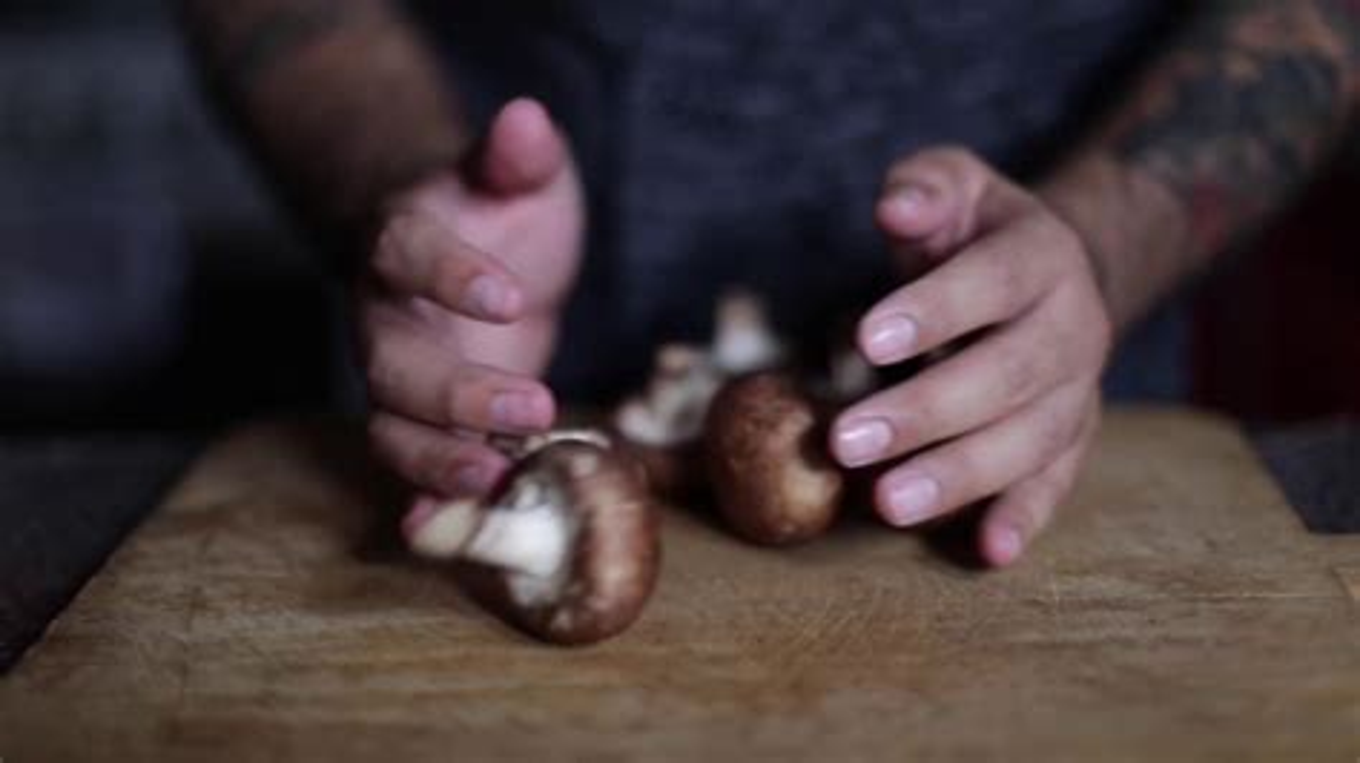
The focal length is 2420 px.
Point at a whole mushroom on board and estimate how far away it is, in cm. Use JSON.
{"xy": [558, 540], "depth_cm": 63.2}
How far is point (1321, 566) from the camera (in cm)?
66.2
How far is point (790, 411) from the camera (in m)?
0.675
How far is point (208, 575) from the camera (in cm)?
68.2
